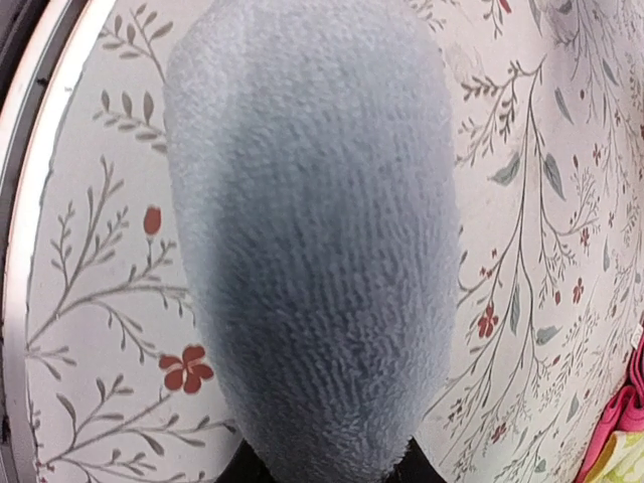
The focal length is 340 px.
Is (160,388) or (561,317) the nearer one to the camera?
(160,388)

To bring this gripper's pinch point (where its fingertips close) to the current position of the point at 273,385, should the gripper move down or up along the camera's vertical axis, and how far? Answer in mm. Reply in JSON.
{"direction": "up", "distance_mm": 29}

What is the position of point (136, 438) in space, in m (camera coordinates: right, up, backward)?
(-0.067, -0.071, -0.095)

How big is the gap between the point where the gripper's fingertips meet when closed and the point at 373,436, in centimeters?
4.2

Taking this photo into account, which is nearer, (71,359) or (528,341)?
(71,359)

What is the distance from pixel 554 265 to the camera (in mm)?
165

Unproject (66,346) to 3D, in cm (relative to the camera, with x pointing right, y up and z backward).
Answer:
(-8.2, -3.4, -8.5)

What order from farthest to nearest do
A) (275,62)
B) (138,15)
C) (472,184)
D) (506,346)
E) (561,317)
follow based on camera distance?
(561,317) → (506,346) → (472,184) → (138,15) → (275,62)

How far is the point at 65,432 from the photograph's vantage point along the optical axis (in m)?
0.085

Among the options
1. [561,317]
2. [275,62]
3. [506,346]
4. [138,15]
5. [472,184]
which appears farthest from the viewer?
[561,317]

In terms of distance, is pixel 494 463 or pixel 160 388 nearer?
pixel 160 388

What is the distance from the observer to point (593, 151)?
17.4 centimetres

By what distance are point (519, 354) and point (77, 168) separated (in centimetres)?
21.6

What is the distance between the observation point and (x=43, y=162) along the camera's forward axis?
0.077 m

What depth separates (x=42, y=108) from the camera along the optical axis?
0.244 ft

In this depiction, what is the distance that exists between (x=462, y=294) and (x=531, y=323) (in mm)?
66

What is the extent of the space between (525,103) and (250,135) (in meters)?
0.157

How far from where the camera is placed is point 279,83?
4.4 centimetres

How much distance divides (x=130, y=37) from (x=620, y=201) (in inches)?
12.47

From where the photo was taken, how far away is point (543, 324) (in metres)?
0.169

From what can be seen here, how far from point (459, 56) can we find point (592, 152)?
0.427 ft

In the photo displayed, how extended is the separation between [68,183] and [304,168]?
0.263 ft

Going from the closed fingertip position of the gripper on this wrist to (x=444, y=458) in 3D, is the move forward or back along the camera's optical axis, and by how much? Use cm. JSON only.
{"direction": "forward", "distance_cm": 6.0}

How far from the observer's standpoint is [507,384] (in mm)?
163

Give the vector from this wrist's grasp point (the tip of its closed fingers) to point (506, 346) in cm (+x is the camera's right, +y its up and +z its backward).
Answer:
(9.4, -0.4, -6.3)

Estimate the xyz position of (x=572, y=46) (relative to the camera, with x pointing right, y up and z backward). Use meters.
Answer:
(0.162, 0.126, -0.158)

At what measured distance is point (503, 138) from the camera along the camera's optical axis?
138 mm
